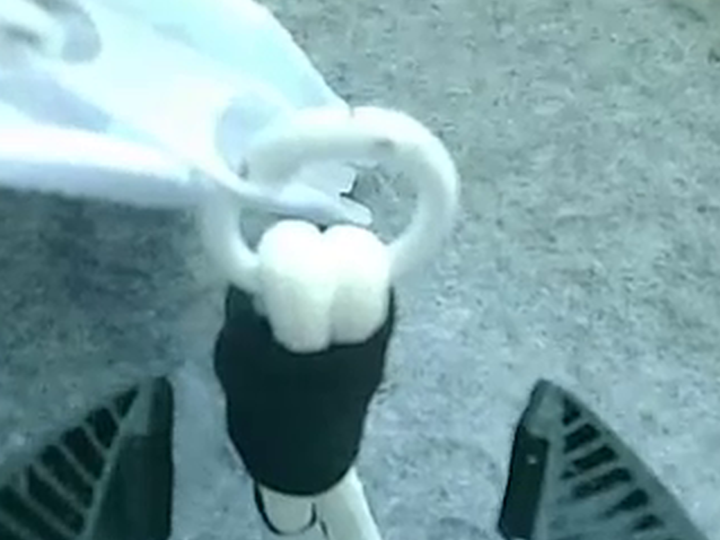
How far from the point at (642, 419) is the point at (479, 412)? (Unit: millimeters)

34 millimeters

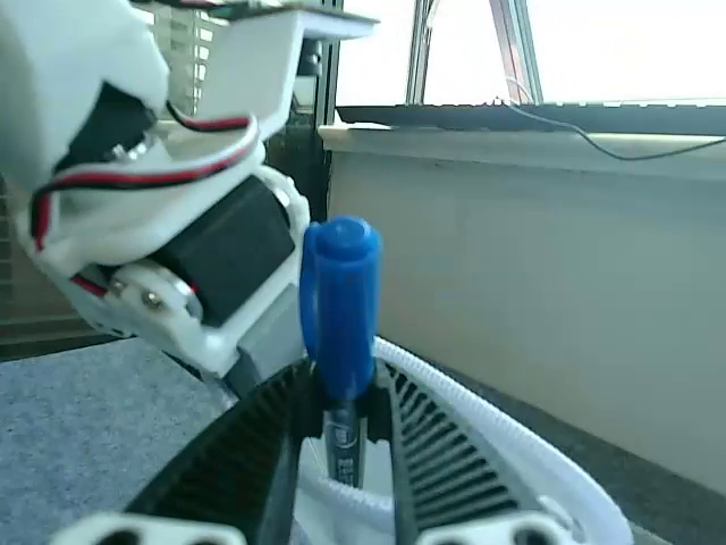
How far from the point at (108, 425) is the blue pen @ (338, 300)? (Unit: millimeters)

398 millimeters

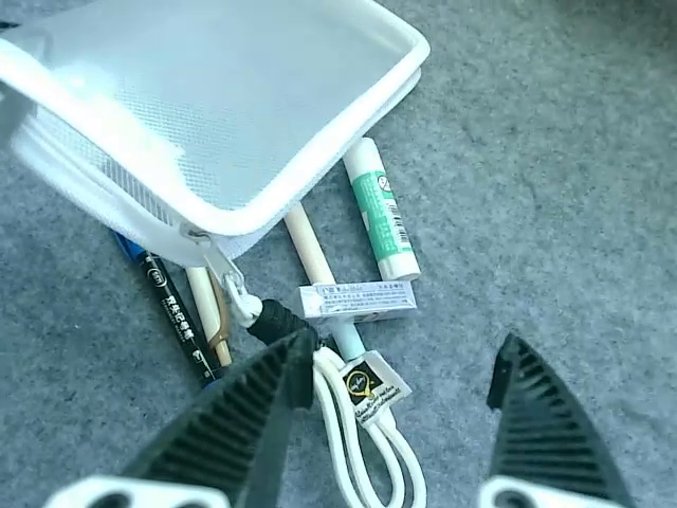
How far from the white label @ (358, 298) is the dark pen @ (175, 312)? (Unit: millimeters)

90 millimeters

